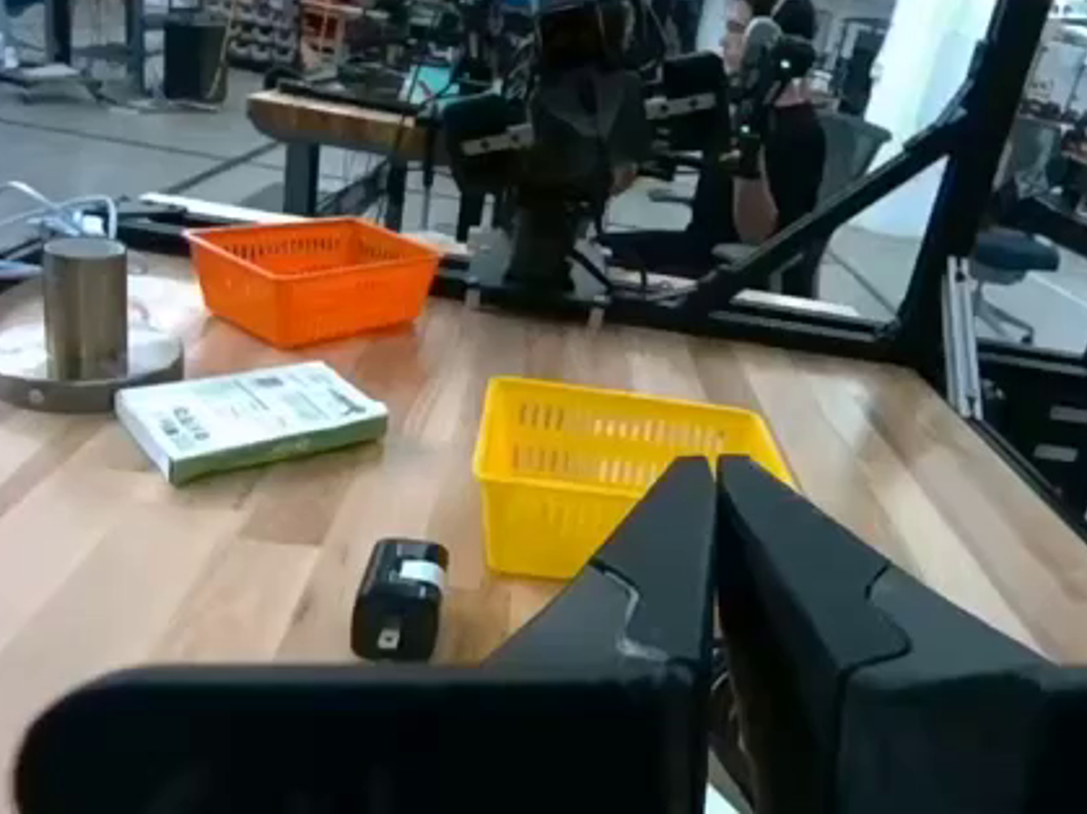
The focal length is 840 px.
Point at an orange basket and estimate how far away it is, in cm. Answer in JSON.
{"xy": [310, 281], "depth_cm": 57.7}
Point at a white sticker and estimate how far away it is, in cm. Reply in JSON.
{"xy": [418, 569], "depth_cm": 34.1}
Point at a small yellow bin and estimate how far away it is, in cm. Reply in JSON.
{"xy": [579, 447], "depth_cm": 48.7}
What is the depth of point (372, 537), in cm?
41.0
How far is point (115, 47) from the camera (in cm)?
456.6
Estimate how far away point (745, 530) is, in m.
0.08
